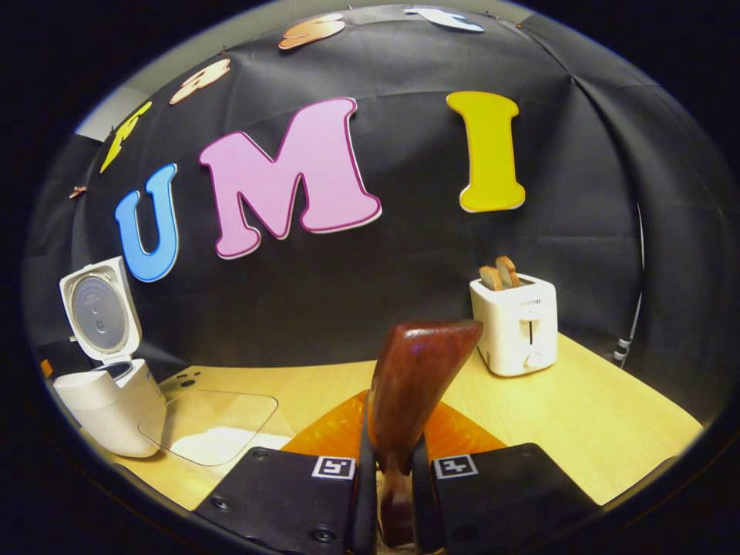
Give me the range from the camera to point (378, 269). Measure in cm. Just the number.
Answer:
49.0
Tell me the distance from the viewpoint to point (562, 317). Measure in cm. Just the number.
Answer:
45.9
Is point (532, 420) more distant from the camera than 11 centimeters?
Answer:
Yep.
I want to know how far the point at (404, 385) is from the camera. Measure in cm. Just the number.
Answer:
6.6
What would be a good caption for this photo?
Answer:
A gripper holds a glossy brown object at a table with kitchen appliances and a backdrop of colorful letters.
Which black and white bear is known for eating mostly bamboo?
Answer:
The giant panda eats mostly bamboo.
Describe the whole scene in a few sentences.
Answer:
A fisheye view shows a light wooden table with a white rice cooker standing open on the left and a white toaster with bread in it on the right. Behind the table hangs a black backdrop decorated with large colorful letters. In the foreground, a black gripper holds a glossy reddish-brown object.
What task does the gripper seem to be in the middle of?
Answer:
It seems to be holding or moving a glossy reddish-brown object above the table.
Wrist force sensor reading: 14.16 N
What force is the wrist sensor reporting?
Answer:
The wrist sensor is reporting 14.16 N.
